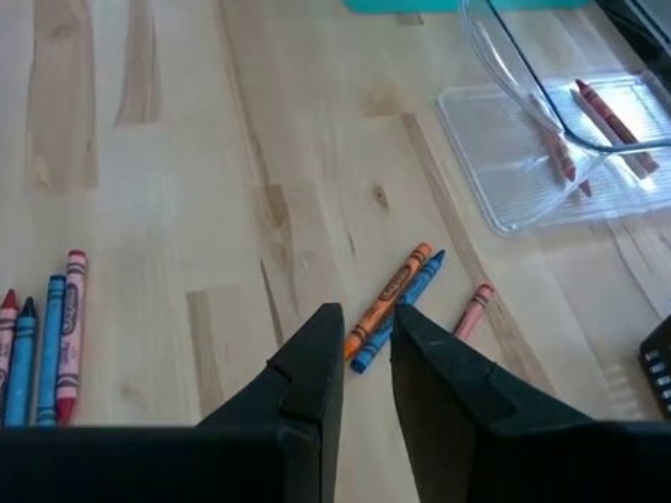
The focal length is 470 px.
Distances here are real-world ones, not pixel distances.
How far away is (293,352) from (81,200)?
0.25 m

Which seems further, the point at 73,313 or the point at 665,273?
the point at 665,273

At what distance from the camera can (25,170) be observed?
283 millimetres

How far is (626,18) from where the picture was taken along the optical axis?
16.83 inches

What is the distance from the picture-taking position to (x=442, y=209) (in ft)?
1.01

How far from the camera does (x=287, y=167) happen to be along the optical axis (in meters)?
0.31

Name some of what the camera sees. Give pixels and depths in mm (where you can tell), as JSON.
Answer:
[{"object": "orange crayon", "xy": [387, 296]}, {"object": "pink crayon", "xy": [474, 308], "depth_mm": 271}]

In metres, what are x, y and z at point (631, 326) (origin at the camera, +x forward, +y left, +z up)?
(0.283, -0.178, -0.045)

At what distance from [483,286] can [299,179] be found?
132 millimetres

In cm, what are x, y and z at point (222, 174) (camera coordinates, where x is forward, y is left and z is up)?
(29.9, 7.2, 4.9)

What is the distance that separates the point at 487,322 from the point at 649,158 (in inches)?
7.97

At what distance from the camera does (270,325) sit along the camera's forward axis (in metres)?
0.26

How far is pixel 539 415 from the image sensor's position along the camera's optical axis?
61mm

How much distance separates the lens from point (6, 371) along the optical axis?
0.725 ft

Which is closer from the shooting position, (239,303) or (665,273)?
(239,303)

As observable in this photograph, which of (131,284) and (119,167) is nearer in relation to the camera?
(131,284)

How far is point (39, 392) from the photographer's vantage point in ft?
0.72
